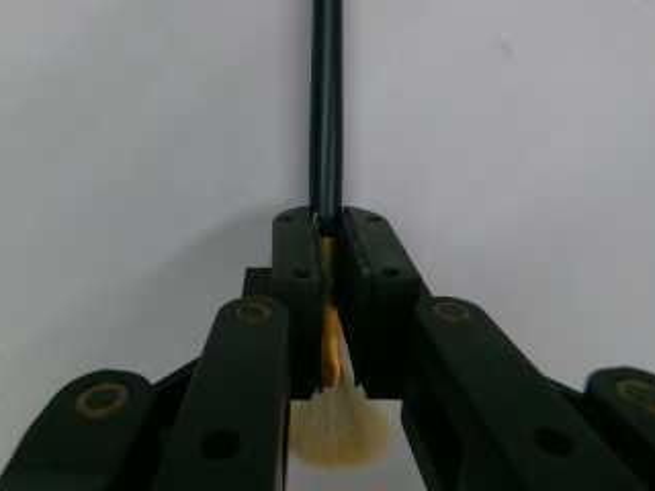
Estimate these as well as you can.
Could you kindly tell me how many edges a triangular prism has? Nine edges
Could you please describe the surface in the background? A plain, whitish surface
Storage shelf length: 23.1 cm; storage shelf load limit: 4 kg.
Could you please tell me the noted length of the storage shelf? The storage shelf's noted length is 23.1 cm.
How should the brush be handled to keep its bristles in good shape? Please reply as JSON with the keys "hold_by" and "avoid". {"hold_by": "the handle", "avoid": "crushing or bending the bristles"}
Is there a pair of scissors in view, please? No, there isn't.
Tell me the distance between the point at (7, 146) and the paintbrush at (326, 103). Approximately 7.9 centimeters.
